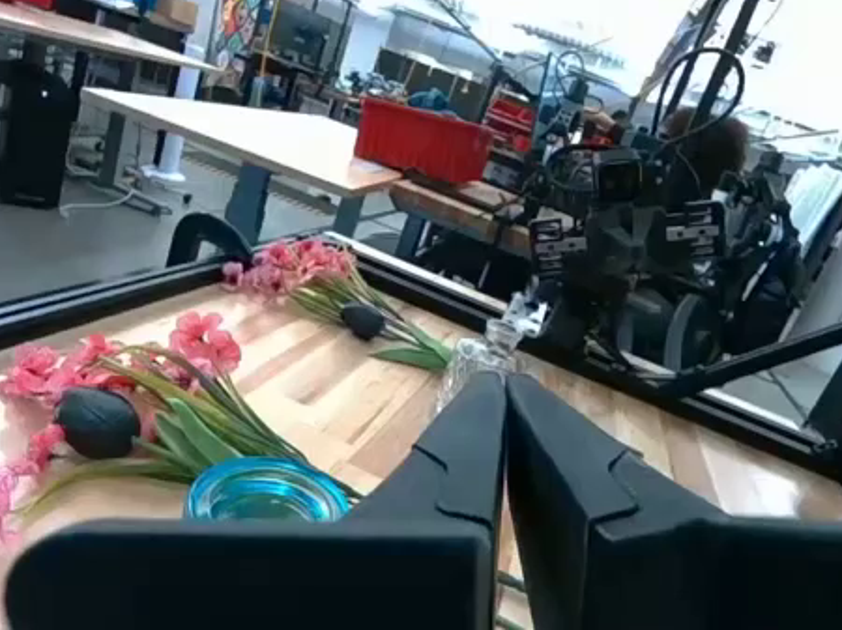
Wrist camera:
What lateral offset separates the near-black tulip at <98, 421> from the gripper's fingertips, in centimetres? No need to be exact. 21 centimetres left or so.
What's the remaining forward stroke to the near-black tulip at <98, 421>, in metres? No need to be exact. Roughly 0.20 metres.
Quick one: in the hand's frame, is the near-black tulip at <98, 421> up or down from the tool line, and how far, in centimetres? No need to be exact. It's 13 centimetres down in the gripper's frame.
